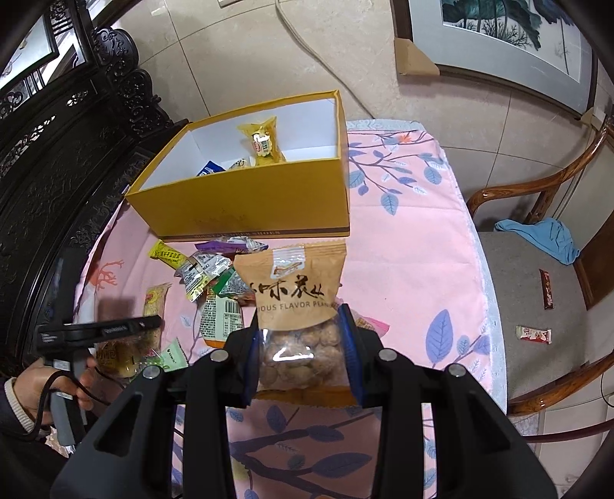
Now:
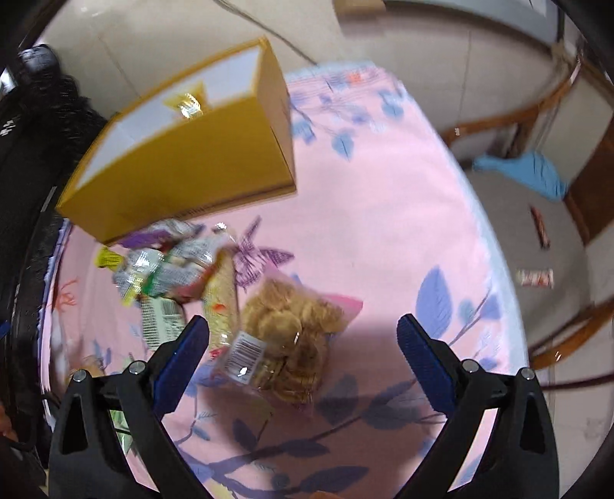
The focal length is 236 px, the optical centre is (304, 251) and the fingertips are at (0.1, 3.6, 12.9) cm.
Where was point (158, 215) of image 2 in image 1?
[226, 228]
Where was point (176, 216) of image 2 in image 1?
[245, 233]
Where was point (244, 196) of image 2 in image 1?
[308, 230]
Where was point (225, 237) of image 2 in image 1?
[293, 261]
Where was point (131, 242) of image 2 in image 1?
[204, 246]
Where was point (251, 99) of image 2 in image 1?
[333, 160]
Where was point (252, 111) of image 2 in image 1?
[330, 170]
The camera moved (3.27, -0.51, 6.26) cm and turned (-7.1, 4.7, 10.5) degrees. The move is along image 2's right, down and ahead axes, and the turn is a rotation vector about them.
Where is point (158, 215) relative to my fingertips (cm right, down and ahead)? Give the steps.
Match in image 1: (226, 228)
Lens distortion: too large to triangulate
Depth by eye ≈ 23.9 cm
Right of the camera ≈ -17.4 cm
Down from the camera ≈ -4.3 cm
Offset = (right, down, depth) − fingertips = (-17.4, -4.3, 23.9) − (0.1, 3.6, 12.9) = (-17.5, -7.9, 11.0) cm
Is that point where the fingertips would close? no
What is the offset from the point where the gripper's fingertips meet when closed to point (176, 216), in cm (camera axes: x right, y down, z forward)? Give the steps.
Match in image 1: (245, 233)
Lens distortion: too large to triangulate
Depth by eye ≈ 24.5 cm
Right of the camera ≈ -15.0 cm
Down from the camera ≈ -4.1 cm
Offset = (right, down, depth) − fingertips = (-15.0, -4.1, 24.5) − (0.1, 3.6, 12.9) = (-15.1, -7.7, 11.6) cm
Is that point where the fingertips would close? no
